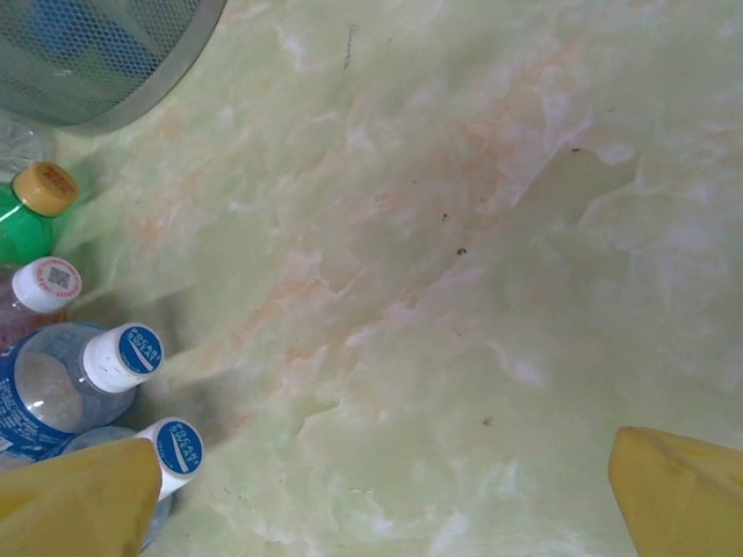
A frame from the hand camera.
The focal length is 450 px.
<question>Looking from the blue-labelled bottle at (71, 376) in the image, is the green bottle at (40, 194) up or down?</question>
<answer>Up.</answer>
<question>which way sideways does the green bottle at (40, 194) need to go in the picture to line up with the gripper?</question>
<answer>Right.</answer>
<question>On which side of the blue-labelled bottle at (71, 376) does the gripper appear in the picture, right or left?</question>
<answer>Right.</answer>
